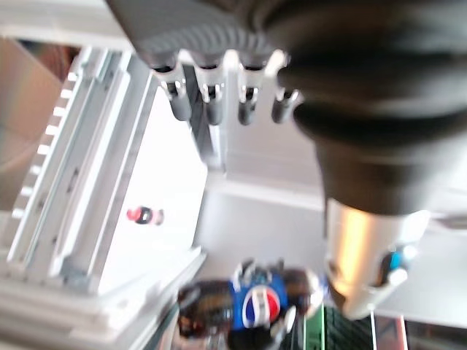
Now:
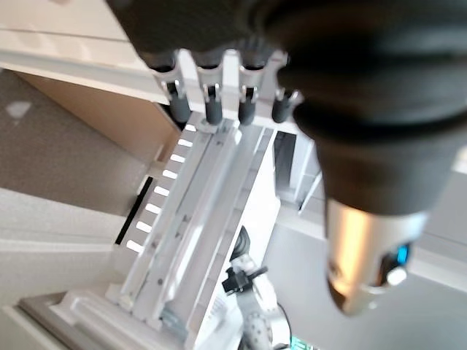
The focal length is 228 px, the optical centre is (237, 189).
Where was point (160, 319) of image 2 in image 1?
[60, 274]
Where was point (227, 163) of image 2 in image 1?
[116, 109]
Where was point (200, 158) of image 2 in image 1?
[84, 107]
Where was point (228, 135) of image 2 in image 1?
[113, 79]
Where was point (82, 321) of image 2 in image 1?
out of view
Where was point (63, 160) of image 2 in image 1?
out of view
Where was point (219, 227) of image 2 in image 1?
[115, 173]
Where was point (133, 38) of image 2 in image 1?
on the gripper
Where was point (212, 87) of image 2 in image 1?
on the gripper
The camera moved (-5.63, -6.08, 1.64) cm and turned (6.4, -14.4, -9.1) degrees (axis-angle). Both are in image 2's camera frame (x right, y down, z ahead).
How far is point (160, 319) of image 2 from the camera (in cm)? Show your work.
In image 1: (60, 274)
Lens distortion: small
With the camera's turn undone = (60, 274) rotated by (-6.4, 14.4, 9.1) degrees = (122, 267)
Parallax in y = 267 - 319 = -52 px
Pixels from centre = 267 - 189 = 78 px
Depth = (focal length × move down - pixels from centre × move ahead) / parallax = (228 × (-6.08) - 78 × 1.64) / (-52) = (-1386.24 - 127.92) / (-52) = -1514.16 / (-52) = 29.1 cm
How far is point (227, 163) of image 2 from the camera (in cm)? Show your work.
In image 1: (116, 109)
Lens distortion: small
With the camera's turn undone = (116, 109) rotated by (-6.4, 14.4, 9.1) degrees = (195, 130)
Parallax in y = 130 - 163 = -33 px
Pixels from centre = 130 - 189 = -59 px
Depth = (focal length × move down - pixels from centre × move ahead) / parallax = (228 × (-6.08) - (-59) × 1.64) / (-33) = (-1386.24 - (-96.76)) / (-33) = -1289.48 / (-33) = 39.1 cm
